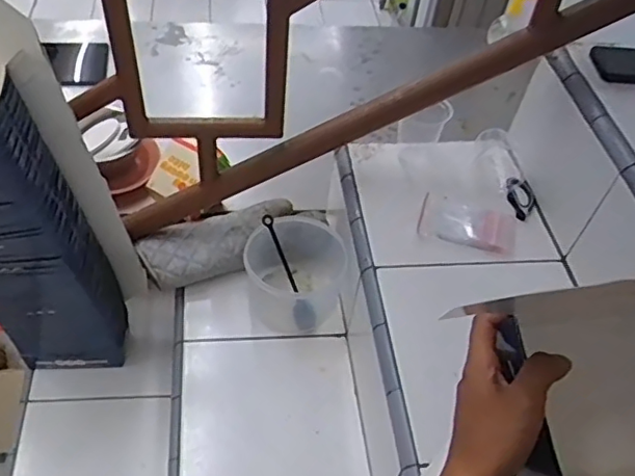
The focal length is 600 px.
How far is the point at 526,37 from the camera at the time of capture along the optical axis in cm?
88.7

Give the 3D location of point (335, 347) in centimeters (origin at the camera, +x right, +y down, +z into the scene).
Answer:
(2.9, 18.4, 100.6)

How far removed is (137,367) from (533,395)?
962 millimetres

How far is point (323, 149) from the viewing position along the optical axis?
3.374 ft

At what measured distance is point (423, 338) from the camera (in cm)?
82.6

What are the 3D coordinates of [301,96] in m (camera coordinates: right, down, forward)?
(-0.041, -0.362, 1.568)

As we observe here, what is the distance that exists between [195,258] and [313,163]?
27.1 centimetres

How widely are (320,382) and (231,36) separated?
102.0 centimetres

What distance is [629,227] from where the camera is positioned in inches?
31.06

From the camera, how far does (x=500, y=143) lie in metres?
1.036

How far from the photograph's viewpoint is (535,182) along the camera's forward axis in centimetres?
102.0

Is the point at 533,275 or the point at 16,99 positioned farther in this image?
the point at 533,275

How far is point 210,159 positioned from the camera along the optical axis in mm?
993

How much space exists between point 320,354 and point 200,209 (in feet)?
1.111

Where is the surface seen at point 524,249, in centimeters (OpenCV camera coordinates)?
(32.0, 1.9, 94.9)

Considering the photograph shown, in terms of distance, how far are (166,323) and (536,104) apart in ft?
2.592

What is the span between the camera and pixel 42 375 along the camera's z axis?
111.3cm

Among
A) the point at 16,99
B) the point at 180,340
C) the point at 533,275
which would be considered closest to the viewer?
the point at 16,99

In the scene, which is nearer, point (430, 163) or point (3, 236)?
point (3, 236)

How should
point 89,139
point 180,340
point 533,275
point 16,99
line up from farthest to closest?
point 89,139, point 180,340, point 533,275, point 16,99

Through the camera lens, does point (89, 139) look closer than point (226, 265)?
No

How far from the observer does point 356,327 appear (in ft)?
3.446

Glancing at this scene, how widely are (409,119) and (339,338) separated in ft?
1.259
